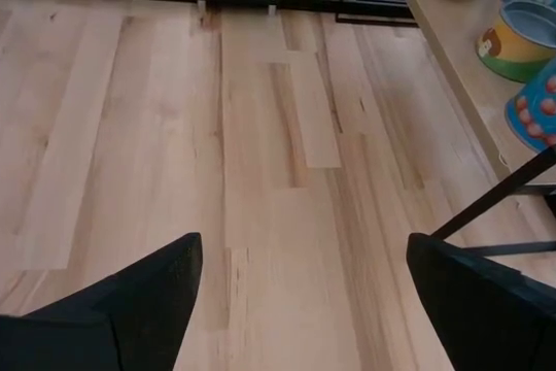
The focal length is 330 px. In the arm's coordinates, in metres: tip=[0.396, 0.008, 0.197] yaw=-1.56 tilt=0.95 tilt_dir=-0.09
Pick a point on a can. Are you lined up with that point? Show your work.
Can: at (531, 32)
Spot straight below the gripper: (259, 343)
Error right in the picture ≈ 0.195 m
Error up in the picture ≈ 0.203 m
Picture right, in the arm's axes = (cos(yaw), sin(yaw)) = (cos(-1.56), sin(-1.56)) = (0.011, -1.000)
Picture up, in the arm's axes = (-sin(yaw), cos(yaw)) = (1.000, 0.011)
Move = error right · picture right + error up · picture up = 0.195 · (0.011, -1.000) + 0.203 · (1.000, 0.011) = (0.205, -0.193) m
Goal = tip + move = (0.396, 0.008) + (0.205, -0.193) = (0.601, -0.185) m
Distance to move = √(0.205² + (-0.193)²) = 0.282 m
Lined up (within 0.02 m)? 0.282 ≥ 0.02, so no
